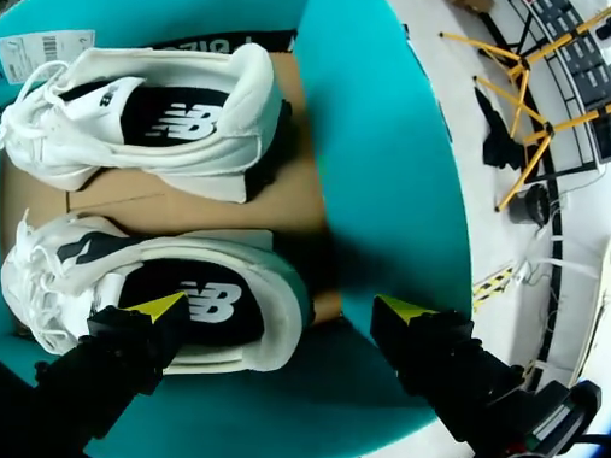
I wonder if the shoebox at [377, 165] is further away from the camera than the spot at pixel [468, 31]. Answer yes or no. no
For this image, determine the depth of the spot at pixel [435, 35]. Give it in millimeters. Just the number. 1249
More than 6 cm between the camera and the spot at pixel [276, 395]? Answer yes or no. yes
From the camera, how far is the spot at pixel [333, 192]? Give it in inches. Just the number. 7.9
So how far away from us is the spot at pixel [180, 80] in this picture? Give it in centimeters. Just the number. 14.6
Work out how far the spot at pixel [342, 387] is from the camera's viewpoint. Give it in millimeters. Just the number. 127
